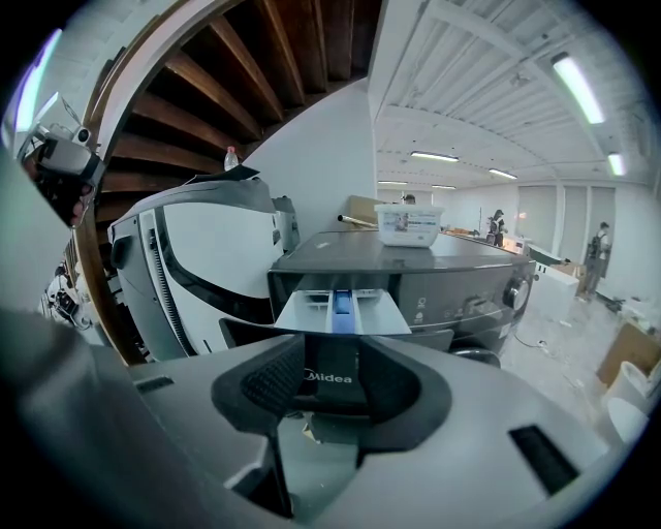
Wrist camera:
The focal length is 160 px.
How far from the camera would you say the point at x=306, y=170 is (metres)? 1.422 m
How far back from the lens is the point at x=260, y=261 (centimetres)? 46.3 cm
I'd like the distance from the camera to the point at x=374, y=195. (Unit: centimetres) 153.5 cm
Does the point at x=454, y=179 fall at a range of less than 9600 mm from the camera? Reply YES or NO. YES
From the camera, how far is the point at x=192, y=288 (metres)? 0.353 m
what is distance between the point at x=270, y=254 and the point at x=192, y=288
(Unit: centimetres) 26.5 cm
